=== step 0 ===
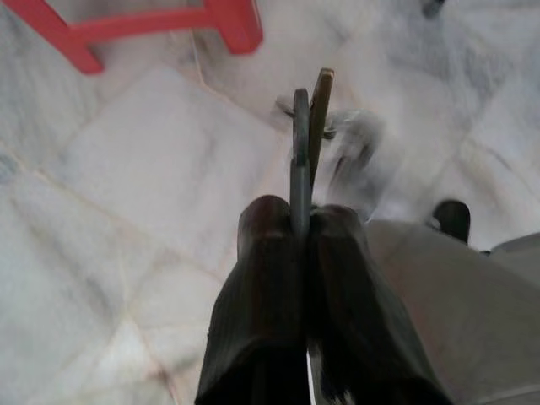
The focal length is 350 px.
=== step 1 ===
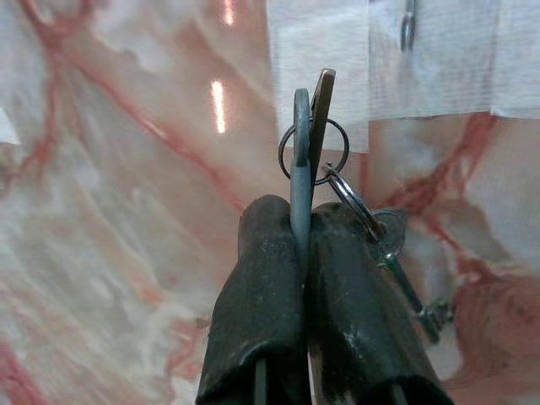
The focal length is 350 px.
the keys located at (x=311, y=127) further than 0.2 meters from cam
No
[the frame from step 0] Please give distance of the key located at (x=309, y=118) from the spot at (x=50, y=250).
0.702 meters
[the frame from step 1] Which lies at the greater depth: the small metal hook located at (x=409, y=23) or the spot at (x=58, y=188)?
The spot at (x=58, y=188)
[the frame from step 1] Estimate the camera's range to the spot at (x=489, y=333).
0.123 meters
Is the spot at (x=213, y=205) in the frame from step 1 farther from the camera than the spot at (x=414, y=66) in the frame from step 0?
No
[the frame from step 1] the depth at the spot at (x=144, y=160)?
0.169 meters
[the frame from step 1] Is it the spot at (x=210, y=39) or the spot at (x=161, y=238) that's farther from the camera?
The spot at (x=161, y=238)
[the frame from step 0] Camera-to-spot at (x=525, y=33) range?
0.604 meters
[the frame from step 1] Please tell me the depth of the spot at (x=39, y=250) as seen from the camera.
0.273 meters
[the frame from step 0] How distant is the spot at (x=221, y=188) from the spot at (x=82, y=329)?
0.377 meters
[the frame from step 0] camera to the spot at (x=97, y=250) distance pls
0.633 meters
